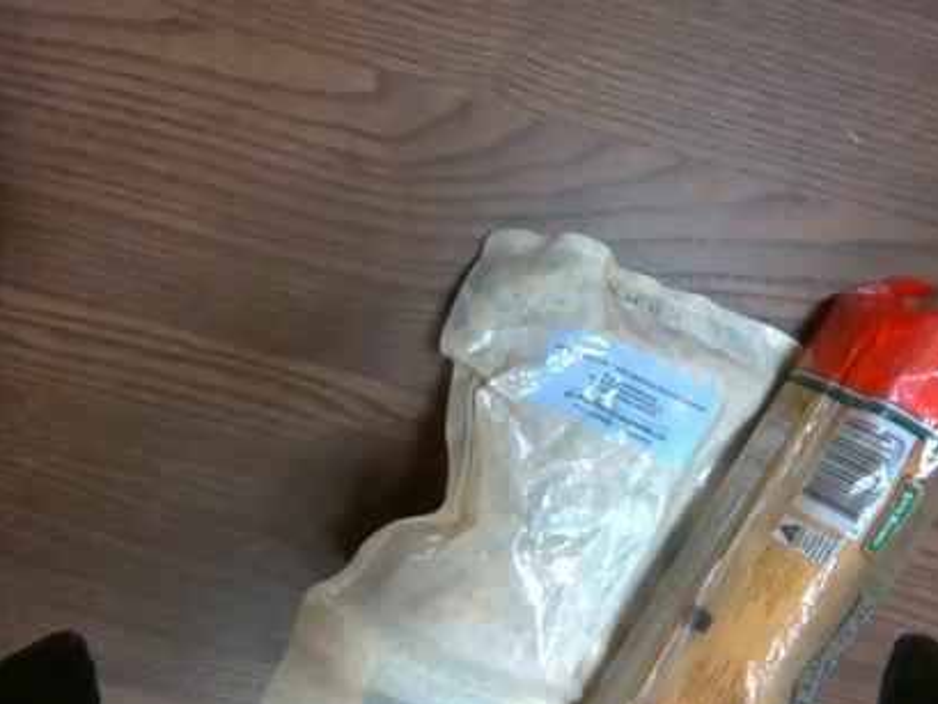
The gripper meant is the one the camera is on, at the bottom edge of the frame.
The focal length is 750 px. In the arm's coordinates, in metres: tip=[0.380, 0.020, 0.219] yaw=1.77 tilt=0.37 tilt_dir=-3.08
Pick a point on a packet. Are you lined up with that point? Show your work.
Packet: pixel (618, 377)
Spot straight below the gripper: (448, 454)
Error right in the image ≈ 0.064 m
Error up in the image ≈ 0.031 m
Image right, in the arm's axes = (cos(yaw), sin(yaw)) = (cos(1.77), sin(1.77)) = (-0.198, 0.980)
Image up, in the arm's axes = (-sin(yaw), cos(yaw)) = (-0.980, -0.198)
Move = error right × image right + error up × image up = 0.064 × (-0.198, 0.980) + 0.031 × (-0.980, -0.198) = (-0.043, 0.057) m
Goal = tip + move = (0.380, 0.020) + (-0.043, 0.057) = (0.337, 0.077) m
Length of the move = √((-0.043)² + 0.057²) = 0.071 m
Lined up (within 0.02 m)? 0.071 ≥ 0.02, so no
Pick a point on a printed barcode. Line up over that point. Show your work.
Printed barcode: pixel (847, 489)
Spot straight below the gripper: (448, 454)
Error right in the image ≈ 0.145 m
Error up in the image ≈ -0.008 m
Image right, in the arm's axes = (cos(yaw), sin(yaw)) = (cos(1.77), sin(1.77)) = (-0.198, 0.980)
Image up, in the arm's axes = (-sin(yaw), cos(yaw)) = (-0.980, -0.198)
Move = error right × image right + error up × image up = 0.145 × (-0.198, 0.980) + (-0.008) × (-0.980, -0.198) = (-0.021, 0.144) m
Goal = tip + move = (0.380, 0.020) + (-0.021, 0.144) = (0.359, 0.164) m
Length of the move = √((-0.021)² + 0.144²) = 0.146 m
Lined up to begin with (within 0.02 m)? 0.146 ≥ 0.02, so no
